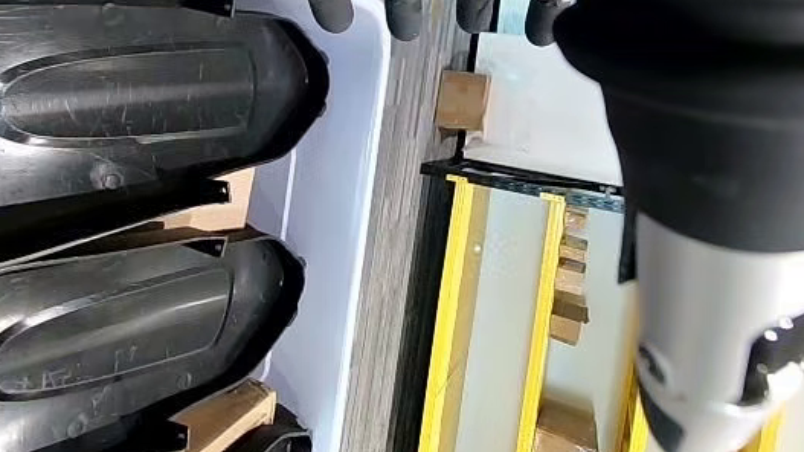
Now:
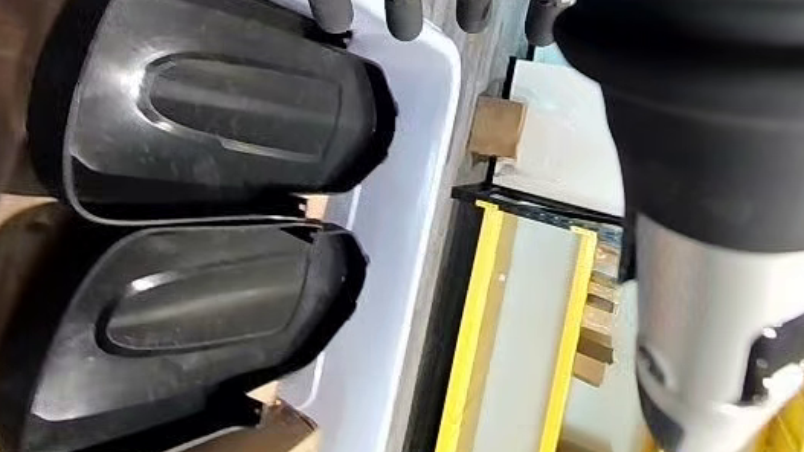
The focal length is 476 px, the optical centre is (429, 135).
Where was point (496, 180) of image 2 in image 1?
[466, 154]
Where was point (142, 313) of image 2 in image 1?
[31, 354]
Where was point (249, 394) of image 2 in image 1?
[174, 418]
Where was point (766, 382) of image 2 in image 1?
on the gripper
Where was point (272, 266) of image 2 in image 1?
[187, 283]
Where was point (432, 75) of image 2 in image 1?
[358, 61]
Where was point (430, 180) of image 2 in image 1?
[365, 172]
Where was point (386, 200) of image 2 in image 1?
[320, 197]
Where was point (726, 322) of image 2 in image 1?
on the gripper
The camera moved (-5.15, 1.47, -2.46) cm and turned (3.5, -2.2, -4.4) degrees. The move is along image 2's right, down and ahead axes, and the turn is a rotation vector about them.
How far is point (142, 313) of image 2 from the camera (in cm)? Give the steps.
Same point in image 1: (31, 354)
Lens distortion: small
With the camera's turn undone = (31, 354) rotated by (-3.5, 2.2, 4.4) degrees = (34, 352)
Parallax in x = 34 - 142 = -108 px
Pixels from centre = 34 - 429 = -395 px
Depth = (focal length * move right - pixels from centre * move ahead) / parallax = (476 * (-5.15) - (-395) * (-2.46)) / (-108) = (-2451.4 - 971.7) / (-108) = -3423.1 / (-108) = 31.7 cm
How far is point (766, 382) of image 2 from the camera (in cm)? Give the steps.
Same point in image 1: it moves with the camera, so can't triangulate
Depth: about 6.0 cm
